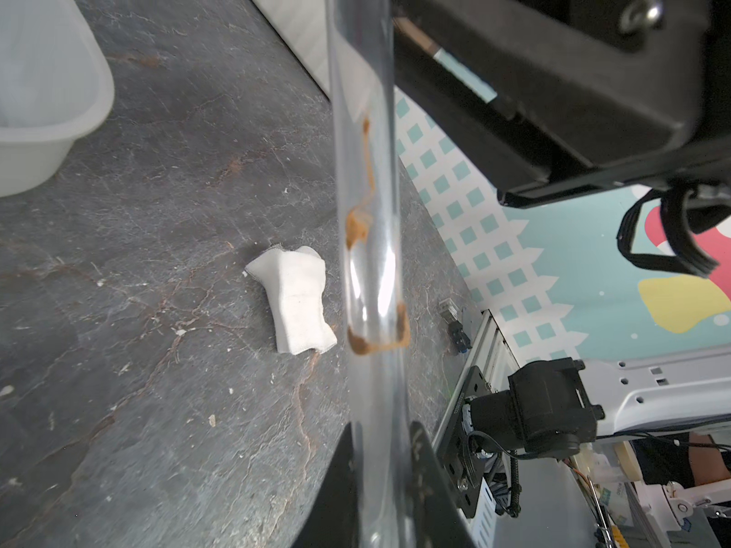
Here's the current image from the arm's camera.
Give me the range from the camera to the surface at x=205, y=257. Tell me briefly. Maybe 9.1 inches.
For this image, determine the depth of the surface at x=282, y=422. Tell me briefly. Looks like 8.8 inches.
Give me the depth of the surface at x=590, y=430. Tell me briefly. It's about 11.8 inches away.
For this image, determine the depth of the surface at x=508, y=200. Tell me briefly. About 4.3 inches.
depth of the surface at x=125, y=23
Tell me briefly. That's 10.2 inches.
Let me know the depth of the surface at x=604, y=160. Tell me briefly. 2.9 inches.
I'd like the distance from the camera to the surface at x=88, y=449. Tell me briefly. I'd say 5.9 inches.
